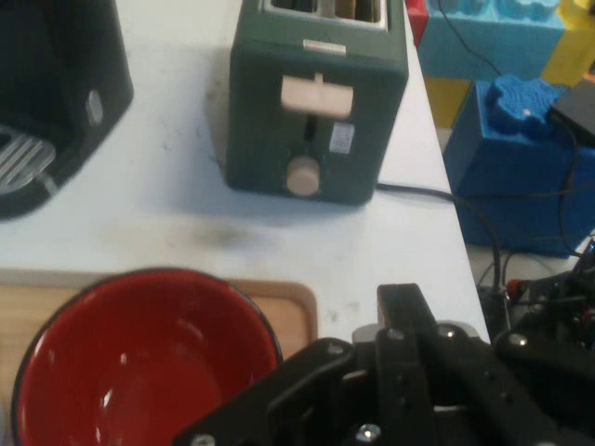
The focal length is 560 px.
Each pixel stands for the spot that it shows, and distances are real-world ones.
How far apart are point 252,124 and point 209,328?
6.31 inches

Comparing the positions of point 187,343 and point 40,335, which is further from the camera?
point 187,343

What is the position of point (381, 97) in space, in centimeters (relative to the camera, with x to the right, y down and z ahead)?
(6.0, -9.1, 40.8)

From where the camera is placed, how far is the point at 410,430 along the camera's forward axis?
3.87 inches

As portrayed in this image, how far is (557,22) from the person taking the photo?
1205 mm

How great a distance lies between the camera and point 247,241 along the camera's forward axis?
48.1 centimetres

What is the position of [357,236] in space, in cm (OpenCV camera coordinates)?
(5.3, 1.3, 49.9)

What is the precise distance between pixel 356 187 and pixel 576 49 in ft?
3.271

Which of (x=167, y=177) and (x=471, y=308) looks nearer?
(x=471, y=308)

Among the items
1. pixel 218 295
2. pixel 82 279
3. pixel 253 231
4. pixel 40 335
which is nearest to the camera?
pixel 40 335

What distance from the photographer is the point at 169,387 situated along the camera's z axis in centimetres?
38.2

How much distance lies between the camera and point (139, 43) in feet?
2.032

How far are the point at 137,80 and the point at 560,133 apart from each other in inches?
28.42

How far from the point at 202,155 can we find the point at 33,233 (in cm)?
16.2

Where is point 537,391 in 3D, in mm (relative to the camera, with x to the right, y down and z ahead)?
(56, 40, 132)

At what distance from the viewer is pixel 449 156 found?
3.798 feet

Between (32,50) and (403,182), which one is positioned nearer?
(32,50)

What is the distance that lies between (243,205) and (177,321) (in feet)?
0.477

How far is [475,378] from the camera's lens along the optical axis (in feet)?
0.375

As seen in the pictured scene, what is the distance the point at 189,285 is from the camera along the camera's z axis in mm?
378

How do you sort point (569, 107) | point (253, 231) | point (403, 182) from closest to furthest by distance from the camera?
point (253, 231), point (403, 182), point (569, 107)

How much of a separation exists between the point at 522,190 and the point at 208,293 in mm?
848

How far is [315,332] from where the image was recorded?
429mm
